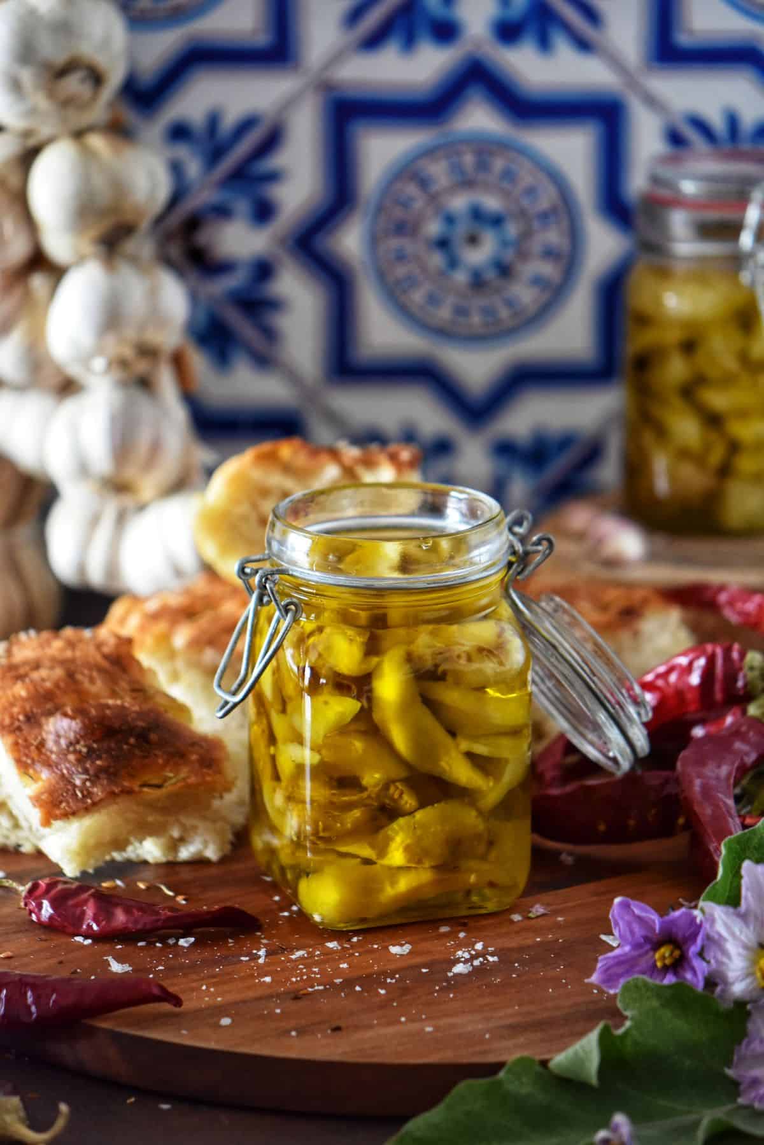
In this picture, how far from the camera is the golden bread crust near <277, 481>?
approximately 780 mm
Please work out how wide the pickled eggplant slice near <372, 889> is.
approximately 14 mm
longest dimension the red chili pod near <116, 912>
approximately 70 mm
What's the depth of the wire bail clasp near <247, 628> in this frame?
approximately 669 mm
Which has the larger depth value, the torn bread piece near <193, 662> or the pickled eggplant slice near <372, 889>?
the torn bread piece
